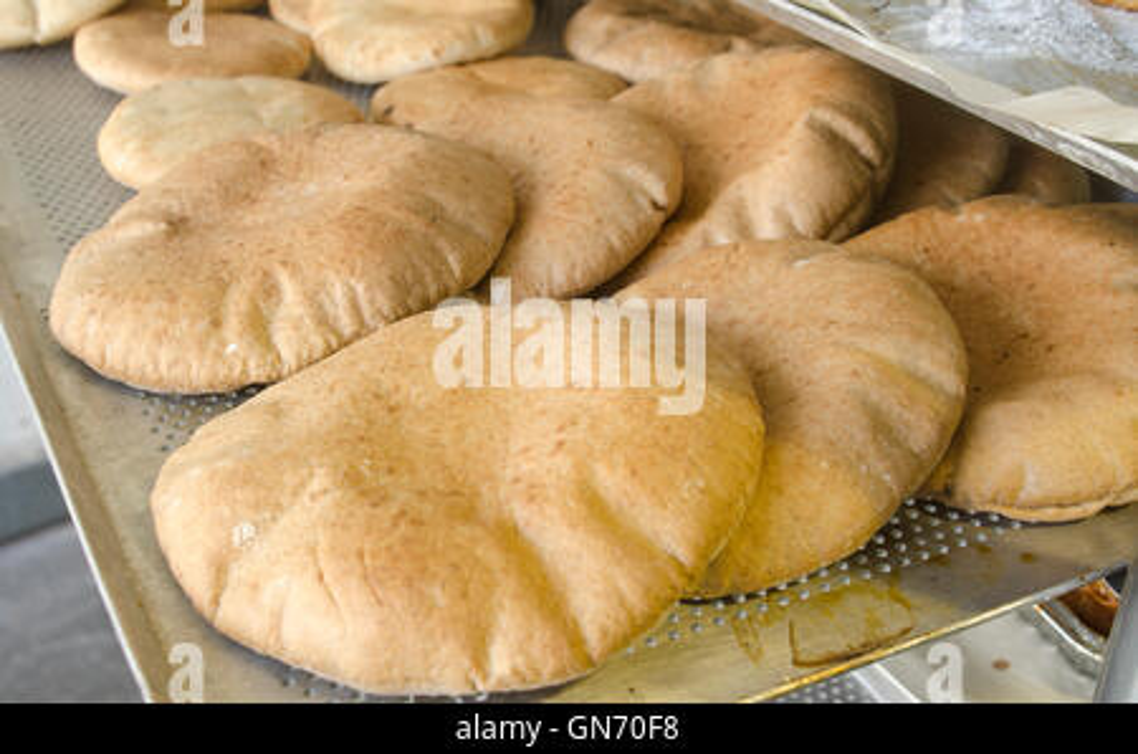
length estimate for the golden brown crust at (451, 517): 17.0 centimetres
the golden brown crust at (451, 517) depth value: 48.9 centimetres
